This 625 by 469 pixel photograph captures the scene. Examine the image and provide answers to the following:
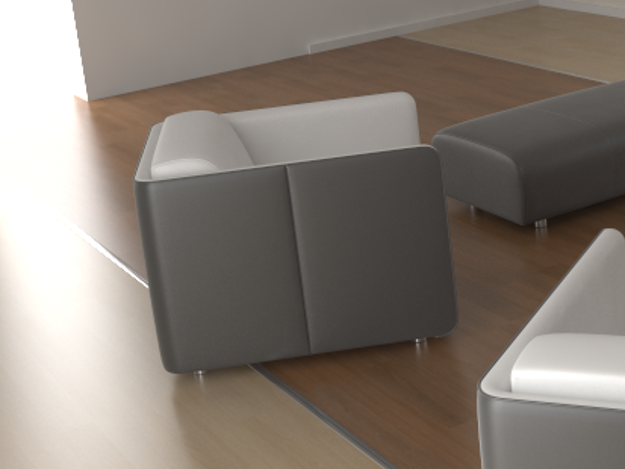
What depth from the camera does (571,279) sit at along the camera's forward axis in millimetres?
2846

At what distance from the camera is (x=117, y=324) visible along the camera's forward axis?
4773 mm

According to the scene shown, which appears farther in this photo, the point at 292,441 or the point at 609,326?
the point at 292,441

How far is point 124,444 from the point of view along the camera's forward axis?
391cm

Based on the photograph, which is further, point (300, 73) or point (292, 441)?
point (300, 73)

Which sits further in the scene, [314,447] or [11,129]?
[11,129]

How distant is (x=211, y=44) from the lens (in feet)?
28.1

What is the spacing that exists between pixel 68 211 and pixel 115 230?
452 millimetres

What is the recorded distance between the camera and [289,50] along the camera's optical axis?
8808 millimetres

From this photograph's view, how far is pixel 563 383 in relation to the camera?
2.37 metres

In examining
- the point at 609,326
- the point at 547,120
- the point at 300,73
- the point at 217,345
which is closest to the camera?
the point at 609,326

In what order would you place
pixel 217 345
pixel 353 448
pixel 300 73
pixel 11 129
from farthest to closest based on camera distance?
pixel 300 73, pixel 11 129, pixel 217 345, pixel 353 448

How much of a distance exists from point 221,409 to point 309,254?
51 centimetres

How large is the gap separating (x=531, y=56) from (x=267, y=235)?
4.33 m

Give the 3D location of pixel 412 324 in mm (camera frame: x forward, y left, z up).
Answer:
(4152, -308, -275)

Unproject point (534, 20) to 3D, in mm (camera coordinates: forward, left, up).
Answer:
(9053, -1523, 1466)

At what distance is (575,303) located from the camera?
2.79 m

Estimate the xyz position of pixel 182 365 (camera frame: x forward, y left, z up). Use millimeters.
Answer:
(4167, 385, -388)

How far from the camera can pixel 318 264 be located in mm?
4077

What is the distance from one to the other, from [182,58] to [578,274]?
19.4 feet

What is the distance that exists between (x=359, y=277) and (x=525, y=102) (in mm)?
3136

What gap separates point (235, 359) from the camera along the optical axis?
13.7 ft

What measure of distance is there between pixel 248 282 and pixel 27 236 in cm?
204
